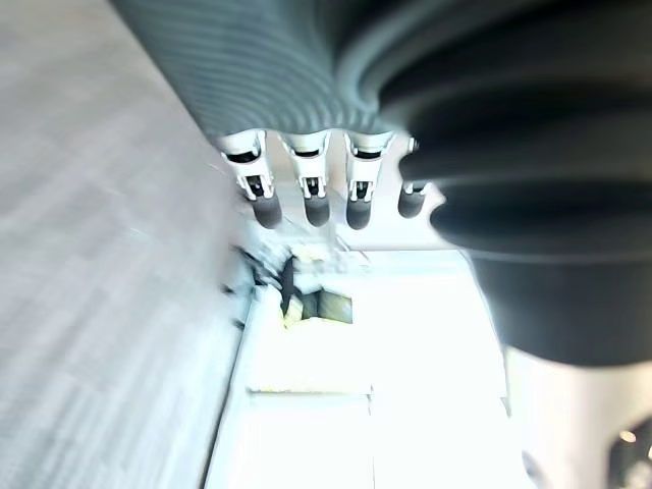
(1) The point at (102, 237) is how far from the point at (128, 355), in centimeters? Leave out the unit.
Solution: 33.8
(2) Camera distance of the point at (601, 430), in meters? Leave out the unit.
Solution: 0.093
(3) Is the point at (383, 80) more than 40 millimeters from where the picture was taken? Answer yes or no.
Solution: yes
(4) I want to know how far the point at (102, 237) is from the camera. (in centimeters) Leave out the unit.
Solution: 78.4
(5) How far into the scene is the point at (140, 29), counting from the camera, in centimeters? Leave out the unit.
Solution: 6.7
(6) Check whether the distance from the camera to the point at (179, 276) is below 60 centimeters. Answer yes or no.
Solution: no
